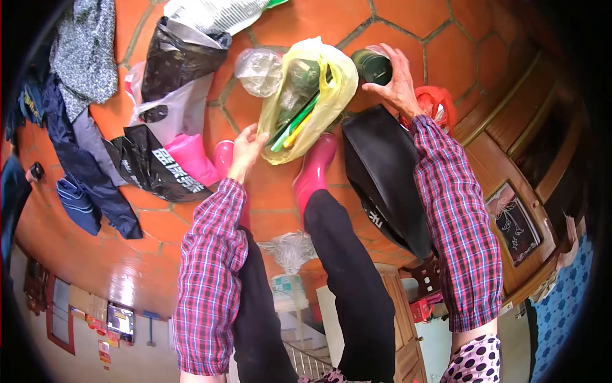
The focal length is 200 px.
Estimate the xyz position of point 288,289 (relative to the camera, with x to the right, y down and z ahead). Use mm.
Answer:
(-69, 612, 1207)

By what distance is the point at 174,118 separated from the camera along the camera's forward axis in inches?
12.09

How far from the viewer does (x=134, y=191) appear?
0.52 m

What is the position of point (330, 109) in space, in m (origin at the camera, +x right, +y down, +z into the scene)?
(0.056, -0.155, 0.323)

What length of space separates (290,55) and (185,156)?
11.70 inches

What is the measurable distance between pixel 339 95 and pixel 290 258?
77.1cm

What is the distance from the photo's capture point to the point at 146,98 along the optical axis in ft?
1.03

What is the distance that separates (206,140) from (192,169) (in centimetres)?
9.4

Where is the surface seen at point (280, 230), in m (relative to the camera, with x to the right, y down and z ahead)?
(-0.079, 0.142, 0.839)

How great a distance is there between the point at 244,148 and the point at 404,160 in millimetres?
347

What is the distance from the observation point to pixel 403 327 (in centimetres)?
117.1

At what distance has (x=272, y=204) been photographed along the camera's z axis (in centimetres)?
69.1

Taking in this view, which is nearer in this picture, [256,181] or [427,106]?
[427,106]

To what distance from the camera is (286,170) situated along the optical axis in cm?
58.6

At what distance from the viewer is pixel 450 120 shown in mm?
440

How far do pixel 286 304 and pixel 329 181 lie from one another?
38.31 inches

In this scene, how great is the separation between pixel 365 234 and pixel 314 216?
731 millimetres

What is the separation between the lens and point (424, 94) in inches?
16.23

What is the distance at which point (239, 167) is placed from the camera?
34.2cm
